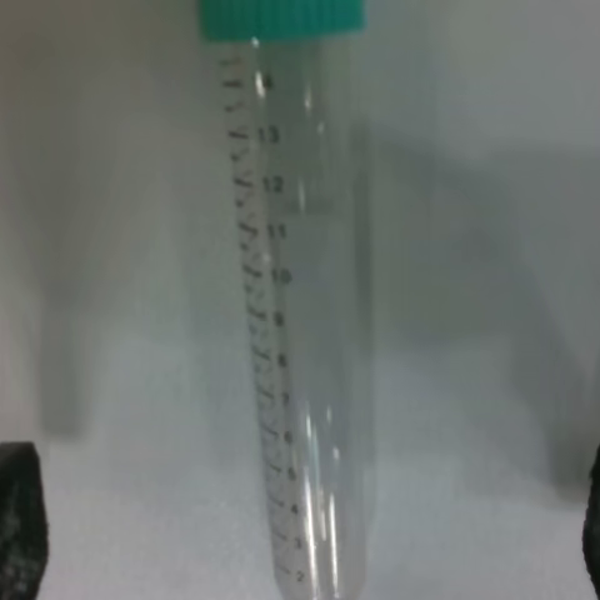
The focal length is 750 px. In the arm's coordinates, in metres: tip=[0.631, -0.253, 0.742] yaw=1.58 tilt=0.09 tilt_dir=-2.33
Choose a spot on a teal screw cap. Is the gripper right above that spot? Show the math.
Teal screw cap: pixel (283, 18)
Where the gripper would land: (317, 474)
Gap right in the picture: about -0.005 m
Gap up in the picture: about 0.071 m
Picture right, in the arm's axes = (cos(yaw), sin(yaw)) = (cos(1.58), sin(1.58)) = (-0.009, 1.000)
Picture up, in the arm's axes = (-sin(yaw), cos(yaw)) = (-1.000, -0.009)
Move = gap right * picture right + gap up * picture up = -0.005 * (-0.009, 1.000) + 0.071 * (-1.000, -0.009) = (-0.071, -0.006) m
New position = tip + move = (0.631, -0.253) + (-0.071, -0.006) = (0.560, -0.259) m
Length of the move = sqrt((-0.071)^2 + (-0.006)^2) = 0.071 m
Lined up (within 0.02 m)? 0.071 >= 0.02, so no
